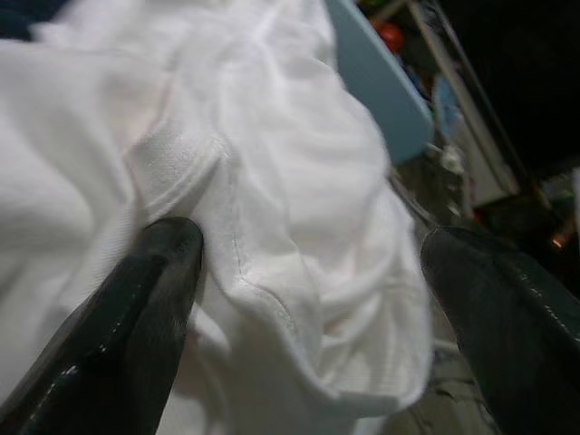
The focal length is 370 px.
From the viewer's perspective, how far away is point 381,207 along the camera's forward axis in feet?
0.565

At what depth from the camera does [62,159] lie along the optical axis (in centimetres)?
9.2

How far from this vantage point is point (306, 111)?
0.577 feet

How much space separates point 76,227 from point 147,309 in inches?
1.55

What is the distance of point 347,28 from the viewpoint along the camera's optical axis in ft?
1.157

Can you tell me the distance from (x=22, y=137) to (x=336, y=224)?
0.341 feet

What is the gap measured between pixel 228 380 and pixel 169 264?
0.045 meters

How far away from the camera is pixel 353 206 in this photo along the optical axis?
0.516 ft

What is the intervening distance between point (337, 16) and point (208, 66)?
242 mm

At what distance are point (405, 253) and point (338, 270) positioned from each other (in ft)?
0.130

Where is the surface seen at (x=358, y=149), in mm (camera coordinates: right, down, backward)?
(31, -33, -176)

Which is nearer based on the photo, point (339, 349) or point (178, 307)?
point (178, 307)

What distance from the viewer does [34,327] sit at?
0.282 ft

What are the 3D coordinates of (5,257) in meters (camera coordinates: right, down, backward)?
(-0.068, 0.009, -0.087)

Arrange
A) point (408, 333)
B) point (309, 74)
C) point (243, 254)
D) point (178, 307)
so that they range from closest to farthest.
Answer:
1. point (178, 307)
2. point (243, 254)
3. point (408, 333)
4. point (309, 74)

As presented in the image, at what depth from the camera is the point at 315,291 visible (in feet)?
0.369

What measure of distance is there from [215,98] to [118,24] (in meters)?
0.064

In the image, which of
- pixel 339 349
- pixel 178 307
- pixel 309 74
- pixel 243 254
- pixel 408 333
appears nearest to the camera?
pixel 178 307

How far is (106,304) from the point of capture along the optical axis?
0.064 metres

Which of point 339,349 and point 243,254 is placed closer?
point 243,254

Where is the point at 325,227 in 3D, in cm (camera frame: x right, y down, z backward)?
(1.2, 0.3, -14.3)

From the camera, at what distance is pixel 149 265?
0.238 feet

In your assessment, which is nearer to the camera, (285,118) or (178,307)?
(178,307)
